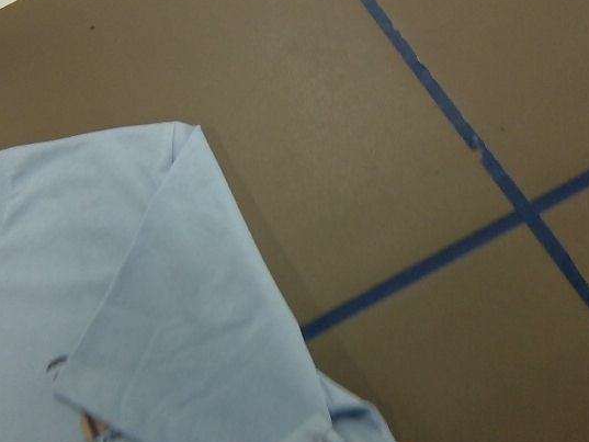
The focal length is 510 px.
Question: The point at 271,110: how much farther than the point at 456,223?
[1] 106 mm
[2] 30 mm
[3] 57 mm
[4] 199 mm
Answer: 3

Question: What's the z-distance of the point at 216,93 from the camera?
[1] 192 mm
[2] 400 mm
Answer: 2

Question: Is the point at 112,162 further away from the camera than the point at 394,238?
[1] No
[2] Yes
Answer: 2

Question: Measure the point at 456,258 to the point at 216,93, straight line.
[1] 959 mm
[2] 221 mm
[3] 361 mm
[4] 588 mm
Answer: 2

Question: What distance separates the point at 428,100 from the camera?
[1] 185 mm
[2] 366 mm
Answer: 2

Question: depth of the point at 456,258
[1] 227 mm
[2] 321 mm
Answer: 2

